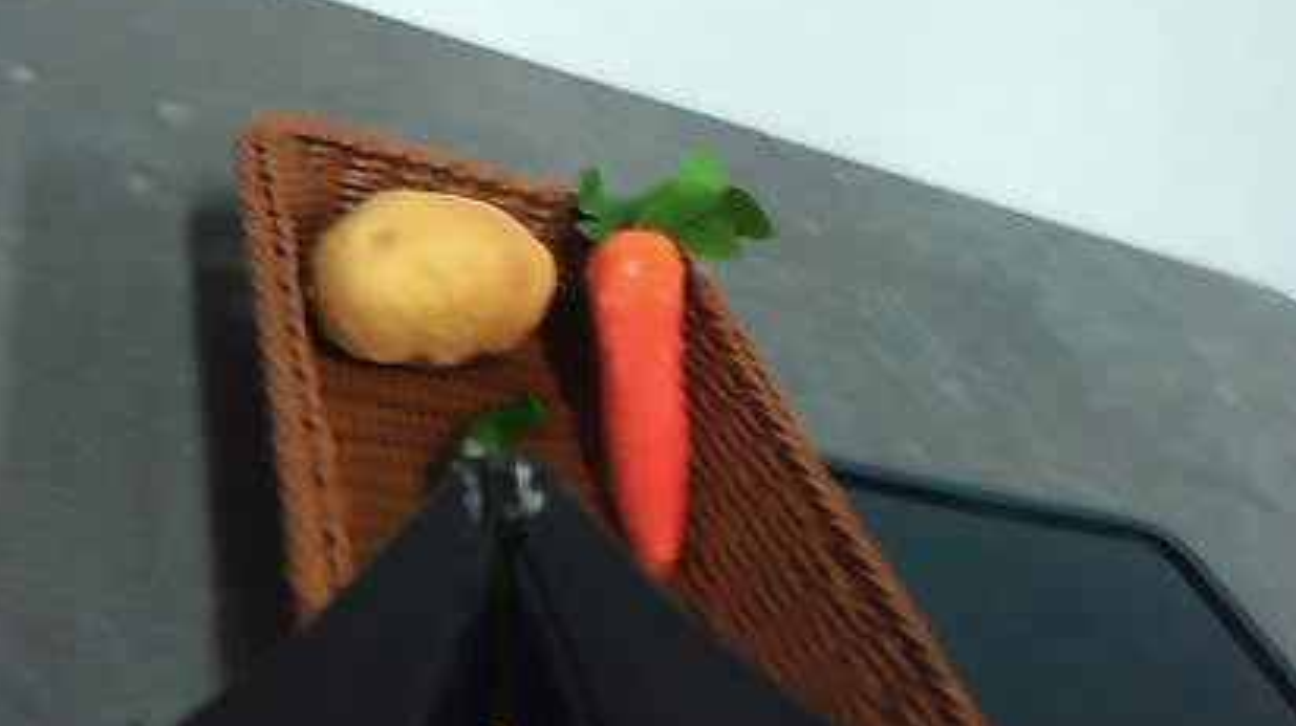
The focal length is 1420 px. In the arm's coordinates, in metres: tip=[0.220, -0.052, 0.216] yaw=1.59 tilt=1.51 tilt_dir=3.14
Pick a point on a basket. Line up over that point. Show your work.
Basket: pixel (419, 435)
Going straight down, the gripper lands: below the image
Error right in the image: about 0.047 m
Error up in the image: about 0.305 m
Image right, in the arm's axes = (cos(yaw), sin(yaw)) = (cos(1.59), sin(1.59)) = (-0.019, 1.000)
Image up, in the arm's axes = (-sin(yaw), cos(yaw)) = (-1.000, -0.019)
Move = error right * image right + error up * image up = 0.047 * (-0.019, 1.000) + 0.305 * (-1.000, -0.019) = (-0.306, 0.041) m
Goal = tip + move = (0.220, -0.052) + (-0.306, 0.041) = (-0.086, -0.011) m
Distance to move = sqrt((-0.306)^2 + 0.041^2) = 0.309 m
Already lined up (within 0.02 m)? 0.309 >= 0.02, so no
